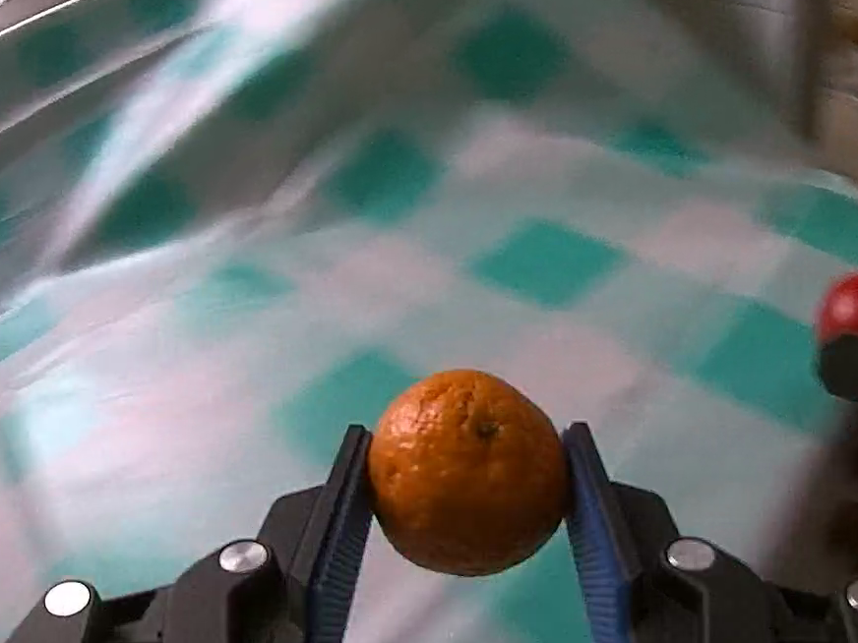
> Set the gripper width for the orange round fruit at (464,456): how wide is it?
3.4 centimeters
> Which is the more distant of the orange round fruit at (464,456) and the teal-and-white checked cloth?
the teal-and-white checked cloth
